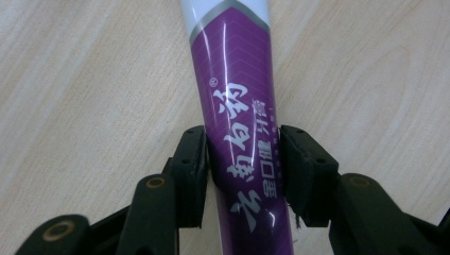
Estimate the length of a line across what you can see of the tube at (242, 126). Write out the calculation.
Real span ≈ 2.5 cm
Edge pixels: (205, 130), (276, 123)
Span in pixels = √((276 - 205)² + (130 - 123)²) = 71 px
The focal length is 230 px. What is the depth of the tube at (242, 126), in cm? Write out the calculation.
Depth = focal length × real span / span in pixels = 230 × 2.5 / 71 = 8.1 cm
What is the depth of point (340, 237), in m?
0.062
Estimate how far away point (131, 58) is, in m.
0.110
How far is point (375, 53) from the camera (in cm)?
11.2
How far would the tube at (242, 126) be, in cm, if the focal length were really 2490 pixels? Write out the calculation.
Depth = focal length × real span / span in pixels = 2490 × 2.5 / 71 = 87.7 cm
